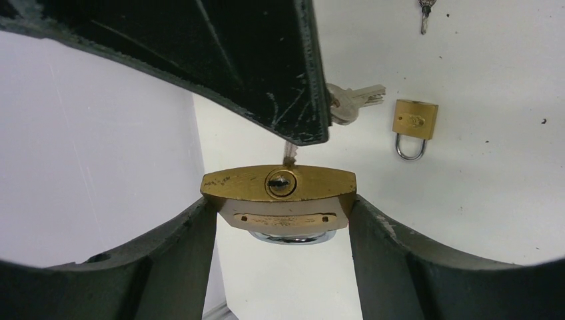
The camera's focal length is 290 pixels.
(1) Roughly how long would you say the big brass padlock @ (281, 200) is? Measure in centimetres. Just the number.
Solution: 6.3
(2) How far is the big brass padlock @ (281, 200) away from the key @ (426, 13)? Measure in centimetres. Just the number.
Solution: 22.1
(3) Of the key @ (426, 13) and the big brass padlock @ (281, 200), which is a longer way from the camera?
Solution: key
